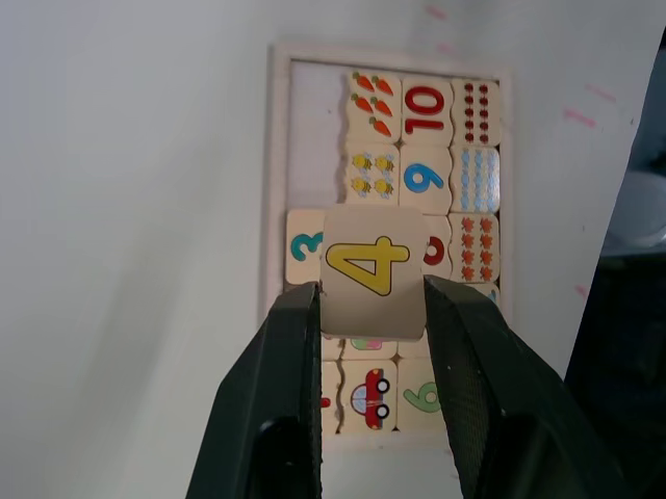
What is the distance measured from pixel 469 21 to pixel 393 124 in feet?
0.254

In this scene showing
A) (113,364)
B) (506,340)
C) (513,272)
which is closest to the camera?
(506,340)

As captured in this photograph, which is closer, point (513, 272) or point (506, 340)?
point (506, 340)

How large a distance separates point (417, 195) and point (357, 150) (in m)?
0.038

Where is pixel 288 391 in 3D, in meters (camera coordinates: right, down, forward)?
(-0.006, 0.022, 0.062)

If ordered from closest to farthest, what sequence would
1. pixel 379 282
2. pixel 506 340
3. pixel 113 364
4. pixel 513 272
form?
pixel 506 340 < pixel 379 282 < pixel 113 364 < pixel 513 272

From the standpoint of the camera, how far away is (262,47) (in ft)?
0.666

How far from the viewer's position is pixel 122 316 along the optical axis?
0.186m

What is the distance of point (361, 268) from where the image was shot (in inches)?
3.96

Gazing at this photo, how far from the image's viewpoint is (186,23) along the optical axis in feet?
0.648

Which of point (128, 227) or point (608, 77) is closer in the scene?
point (128, 227)

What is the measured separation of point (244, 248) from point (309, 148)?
0.058 m

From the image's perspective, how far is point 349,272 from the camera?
0.101 m

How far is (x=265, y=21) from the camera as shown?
0.669ft

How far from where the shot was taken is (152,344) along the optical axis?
0.187 metres

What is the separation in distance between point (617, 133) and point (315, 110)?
17.5cm

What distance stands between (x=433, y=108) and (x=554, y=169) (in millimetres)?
78

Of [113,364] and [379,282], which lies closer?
[379,282]

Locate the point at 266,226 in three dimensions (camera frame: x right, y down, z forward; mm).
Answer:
(-30, -11, 197)

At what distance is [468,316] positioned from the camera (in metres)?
0.076

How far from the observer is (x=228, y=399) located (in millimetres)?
65

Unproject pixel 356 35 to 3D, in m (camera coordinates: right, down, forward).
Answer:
(0.014, -0.110, 0.211)

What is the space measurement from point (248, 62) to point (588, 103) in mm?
190
